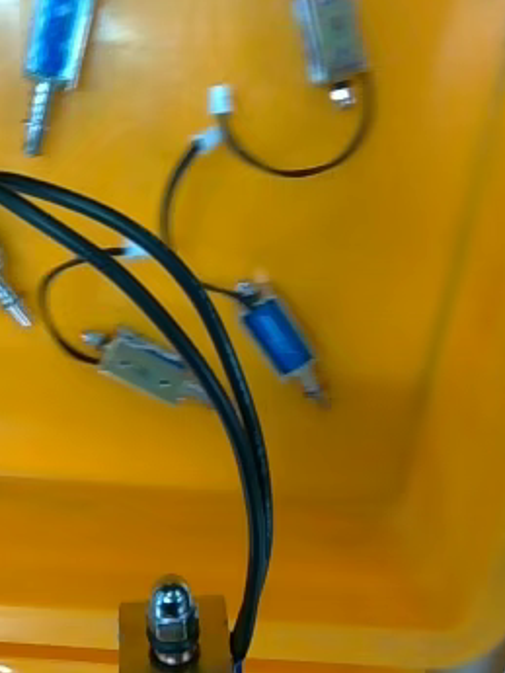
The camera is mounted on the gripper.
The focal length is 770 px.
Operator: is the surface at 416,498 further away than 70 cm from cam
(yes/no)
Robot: no
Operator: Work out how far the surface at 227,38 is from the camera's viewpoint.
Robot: 23.8 cm
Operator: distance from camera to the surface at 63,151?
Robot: 24.3 cm
